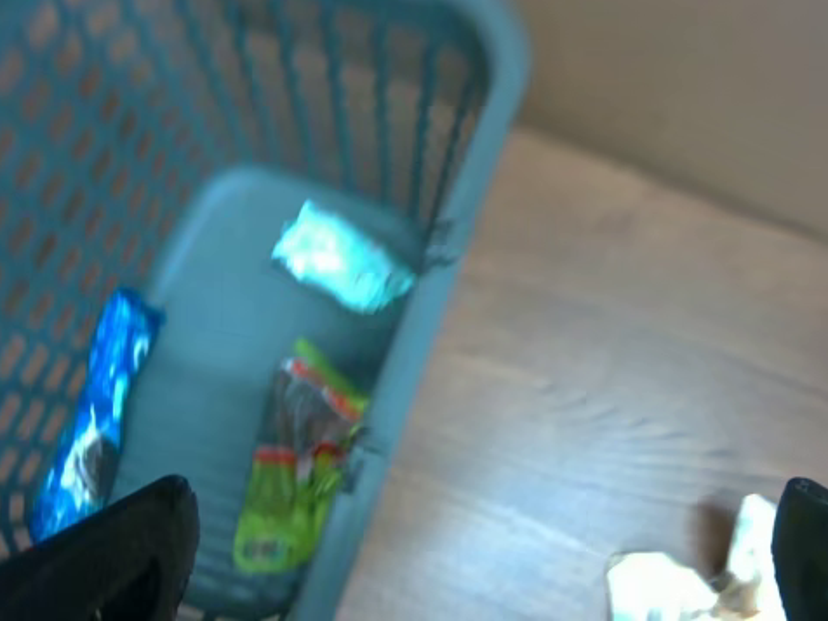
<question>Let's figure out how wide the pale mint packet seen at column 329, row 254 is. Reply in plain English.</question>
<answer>The physical width of the pale mint packet seen at column 329, row 254 comes out to 5.9 cm.</answer>
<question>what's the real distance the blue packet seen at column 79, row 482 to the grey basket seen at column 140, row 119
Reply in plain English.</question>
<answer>Between the blue packet seen at column 79, row 482 and the grey basket seen at column 140, row 119, the distance is 27.0 cm.</answer>
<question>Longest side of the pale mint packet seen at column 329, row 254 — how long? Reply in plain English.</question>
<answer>The maximum extent of the pale mint packet seen at column 329, row 254 is roughly 11.1 cm.</answer>
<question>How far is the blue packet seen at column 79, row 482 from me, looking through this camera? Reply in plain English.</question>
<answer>The estimated depth of the blue packet seen at column 79, row 482 from the camera is 40.1 cm.</answer>
